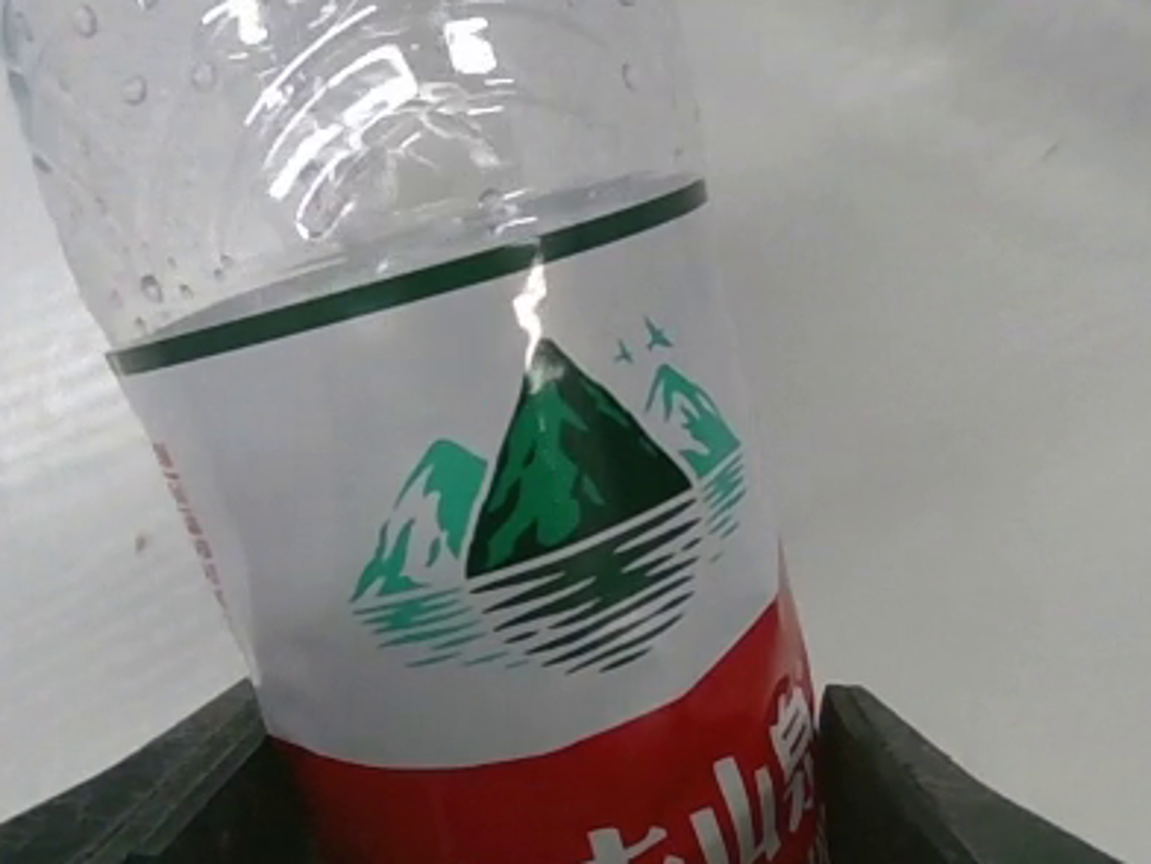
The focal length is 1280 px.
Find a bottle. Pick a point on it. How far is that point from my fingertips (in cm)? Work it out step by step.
Where the fingertips would meet: at (575, 703), depth ≈ 14.9 cm
Bottle: at (345, 63), depth ≈ 10.4 cm
Forward = object depth − fingertip depth = 10.4 − 14.9 = -4.5 cm
Right of the fingertips ≈ -1.7 cm
Down from the fingertips ≈ -5.7 cm
Total distance = √(forward² + right² + down²) = √((-4.5)² + (-1.7)² + (-5.7)²) = 7.5 cm
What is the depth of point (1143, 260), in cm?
26.8
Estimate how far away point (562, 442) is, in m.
0.10
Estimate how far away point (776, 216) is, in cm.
25.5
